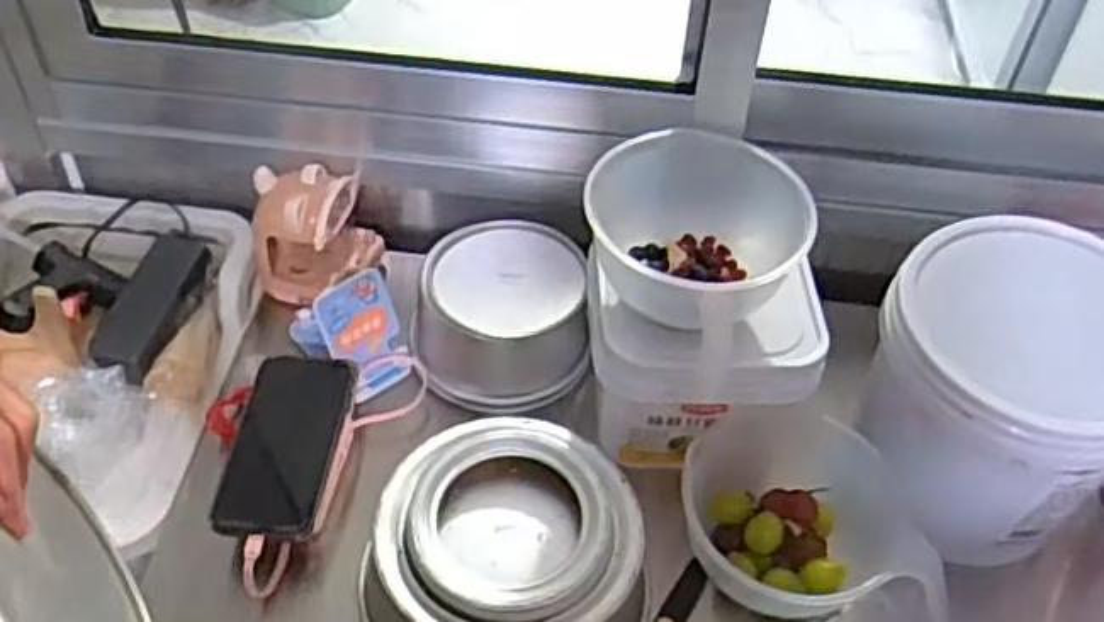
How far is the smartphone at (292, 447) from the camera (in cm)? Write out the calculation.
Edges: (312, 358), (253, 534)
True size across the view ≈ 14.4 cm
Size in pixels = √((312 - 253)² + (534 - 358)²) = 186 px
Focal length ≈ 1040 px
Depth = focal length × true size / size in pixels = 1040 × 14.4 / 186 = 80.5 cm
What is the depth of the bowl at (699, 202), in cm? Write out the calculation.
Edges: (583, 212), (817, 212)
True size across the view ≈ 16.5 cm
Size in pixels = 817 - 583 = 234 px
Depth = focal length × true size / size in pixels = 1040 × 16.5 / 234 = 73.3 cm
